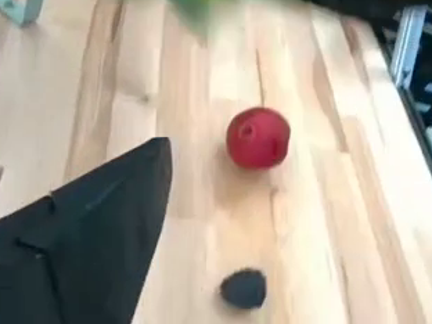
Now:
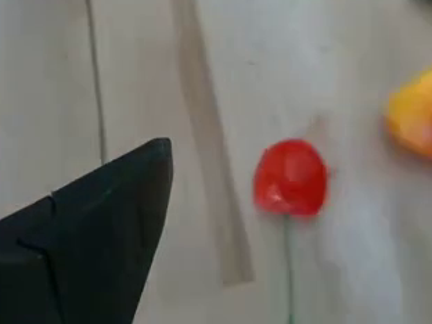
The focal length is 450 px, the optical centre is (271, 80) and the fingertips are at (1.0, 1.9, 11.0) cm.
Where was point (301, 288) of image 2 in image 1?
out of view
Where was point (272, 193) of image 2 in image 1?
out of view
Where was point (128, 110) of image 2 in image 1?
out of view
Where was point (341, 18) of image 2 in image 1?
[168, 299]
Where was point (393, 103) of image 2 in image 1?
out of view
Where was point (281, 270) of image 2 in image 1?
out of view
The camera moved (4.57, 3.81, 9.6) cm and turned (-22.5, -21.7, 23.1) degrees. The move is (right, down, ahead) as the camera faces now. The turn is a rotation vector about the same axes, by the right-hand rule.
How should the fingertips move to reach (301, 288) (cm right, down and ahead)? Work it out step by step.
Same point in image 1: out of view, so can't triangulate
Depth by eye ~ 14.1 cm
Right of the camera = (x - centre x) * depth / focal length = (301 - 271) * 14.1 / 450 = 0.9 cm
Down from the camera = (y - centre y) * depth / focal length = (288 - 80) * 14.1 / 450 = 6.5 cm
From the fingertips = (right, down, depth) - fingertips = (0.9, 6.5, 14.1) - (1.0, 1.9, 11.0) = (-0.1, 4.6, 3.1) cm
Between the fingers? no
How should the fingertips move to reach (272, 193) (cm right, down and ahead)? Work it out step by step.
Same point in image 1: out of view, so can't triangulate
Depth by eye ~ 13.9 cm
Right of the camera = (x - centre x) * depth / focal length = (272 - 271) * 13.9 / 450 = 0.0 cm
Down from the camera = (y - centre y) * depth / focal length = (193 - 80) * 13.9 / 450 = 3.5 cm
From the fingertips = (right, down, depth) - fingertips = (0.0, 3.5, 13.9) - (1.0, 1.9, 11.0) = (-1.0, 1.6, 2.9) cm
Between the fingers? no
